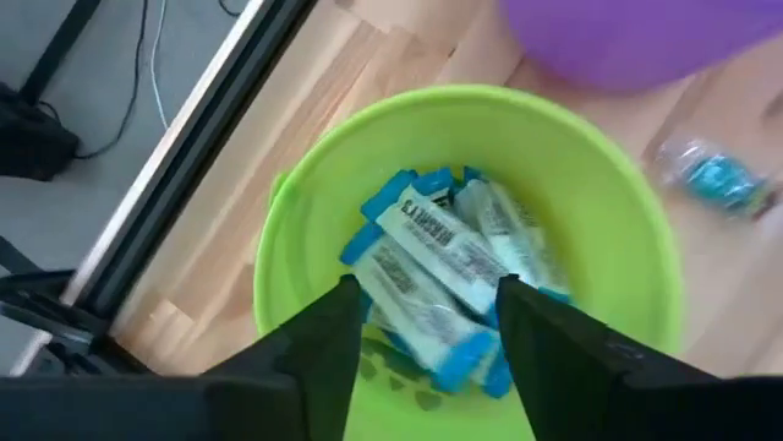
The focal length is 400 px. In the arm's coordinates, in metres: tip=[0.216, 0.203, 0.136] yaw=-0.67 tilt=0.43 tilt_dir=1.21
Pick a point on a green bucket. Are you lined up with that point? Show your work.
Green bucket: pixel (487, 128)
Going straight down, the gripper lands at: (440, 273)
Error right in the picture ≈ 0.021 m
Error up in the picture ≈ 0.062 m
Picture right, in the arm's axes = (cos(yaw), sin(yaw)) = (cos(-0.67), sin(-0.67)) = (0.784, -0.621)
Picture up, in the arm's axes = (-sin(yaw), cos(yaw)) = (0.621, 0.784)
Move = error right · picture right + error up · picture up = 0.021 · (0.784, -0.621) + 0.062 · (0.621, 0.784) = (0.055, 0.036) m
Target = tip + move = (0.216, 0.203) + (0.055, 0.036) = (0.271, 0.239) m
Distance to move = √(0.055² + 0.036²) = 0.066 m
Lined up (within 0.02 m)? 0.066 ≥ 0.02, so no
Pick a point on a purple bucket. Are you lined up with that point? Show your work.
Purple bucket: pixel (618, 44)
Going straight down, the gripper lands at: (440, 273)
Error right in the picture ≈ 0.077 m
Error up in the picture ≈ 0.098 m
Picture right, in the arm's axes = (cos(yaw), sin(yaw)) = (cos(-0.67), sin(-0.67)) = (0.784, -0.621)
Picture up, in the arm's axes = (-sin(yaw), cos(yaw)) = (0.621, 0.784)
Move = error right · picture right + error up · picture up = 0.077 · (0.784, -0.621) + 0.098 · (0.621, 0.784) = (0.121, 0.029) m
Target = tip + move = (0.216, 0.203) + (0.121, 0.029) = (0.337, 0.232) m
Distance to move = √(0.121² + 0.029²) = 0.124 m
Lined up (within 0.02 m)? 0.124 ≥ 0.02, so no
